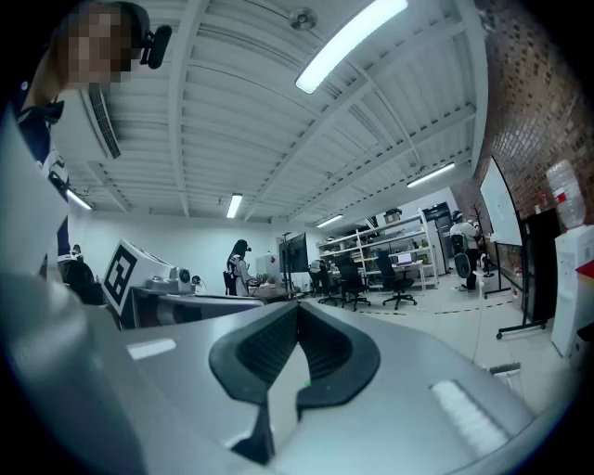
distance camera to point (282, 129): 68.7 in
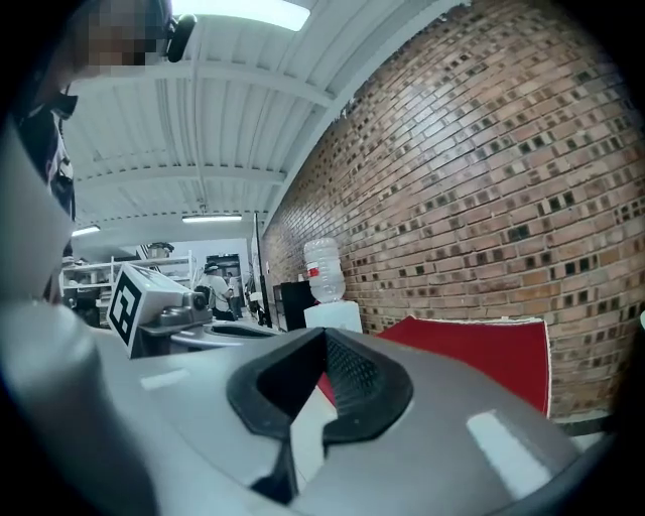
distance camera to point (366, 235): 40.1 in
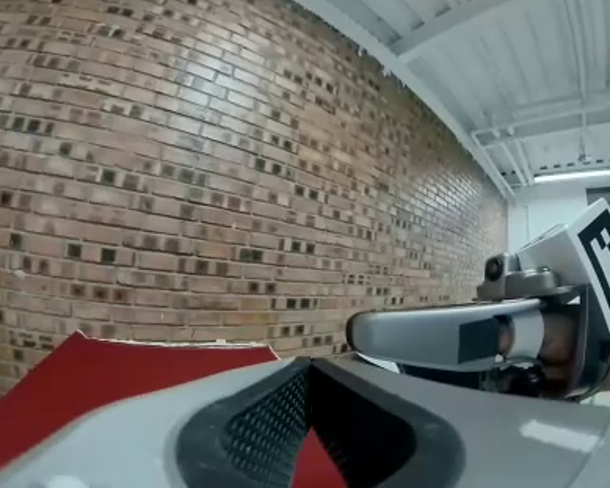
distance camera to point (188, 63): 28.3 in
